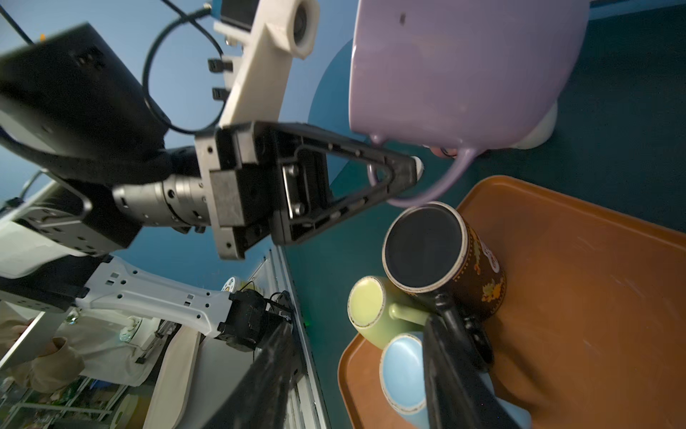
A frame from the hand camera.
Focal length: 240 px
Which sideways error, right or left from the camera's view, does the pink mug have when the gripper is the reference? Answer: Right
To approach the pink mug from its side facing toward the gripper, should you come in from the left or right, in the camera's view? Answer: Left
